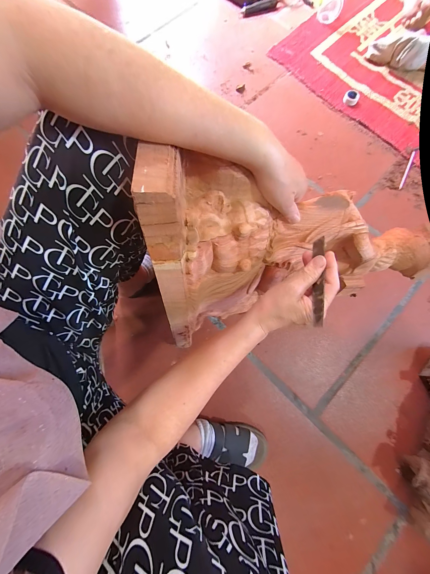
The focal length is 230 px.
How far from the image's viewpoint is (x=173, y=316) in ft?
1.279

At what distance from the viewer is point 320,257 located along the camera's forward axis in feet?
0.944

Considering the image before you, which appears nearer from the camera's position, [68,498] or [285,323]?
[68,498]

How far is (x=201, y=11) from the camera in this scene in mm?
942

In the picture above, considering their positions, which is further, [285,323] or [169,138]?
[285,323]

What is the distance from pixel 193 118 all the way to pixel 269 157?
3.42 inches

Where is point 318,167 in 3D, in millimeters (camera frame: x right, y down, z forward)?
(338, -390, 752)

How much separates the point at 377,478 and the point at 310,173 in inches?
33.17

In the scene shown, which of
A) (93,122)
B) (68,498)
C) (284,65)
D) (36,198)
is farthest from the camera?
(284,65)

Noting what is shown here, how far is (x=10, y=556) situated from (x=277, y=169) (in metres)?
0.351

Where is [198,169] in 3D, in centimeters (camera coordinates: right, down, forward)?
(-2.0, -14.0, 27.3)

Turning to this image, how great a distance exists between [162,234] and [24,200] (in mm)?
159

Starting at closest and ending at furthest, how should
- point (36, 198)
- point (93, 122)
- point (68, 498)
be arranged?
point (68, 498) < point (93, 122) < point (36, 198)

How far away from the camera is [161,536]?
215 millimetres

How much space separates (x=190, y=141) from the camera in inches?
8.67

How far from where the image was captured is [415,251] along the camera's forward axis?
448 mm

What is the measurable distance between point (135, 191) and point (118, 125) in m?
0.071

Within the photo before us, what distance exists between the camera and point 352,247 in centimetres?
36.2

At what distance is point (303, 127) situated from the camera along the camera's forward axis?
771 millimetres

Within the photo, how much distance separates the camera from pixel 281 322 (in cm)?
28.5

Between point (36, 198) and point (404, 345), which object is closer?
point (36, 198)

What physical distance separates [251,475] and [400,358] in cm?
48.4

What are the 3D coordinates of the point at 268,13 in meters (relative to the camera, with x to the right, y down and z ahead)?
(0.217, -1.102, 0.928)
